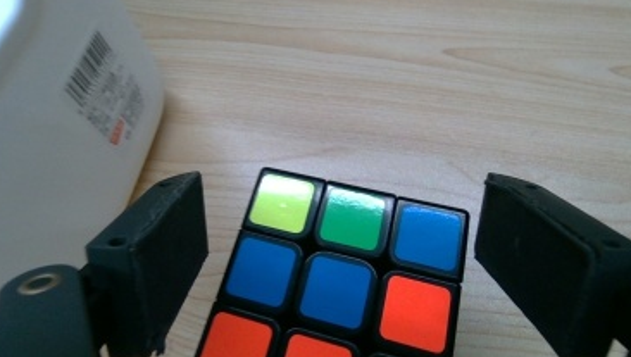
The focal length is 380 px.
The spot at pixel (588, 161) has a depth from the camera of 0.159 m.
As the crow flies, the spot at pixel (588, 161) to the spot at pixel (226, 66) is 0.173 m.
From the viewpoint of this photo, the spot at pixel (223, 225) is 0.157 m away.
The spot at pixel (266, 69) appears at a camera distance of 0.191 m.
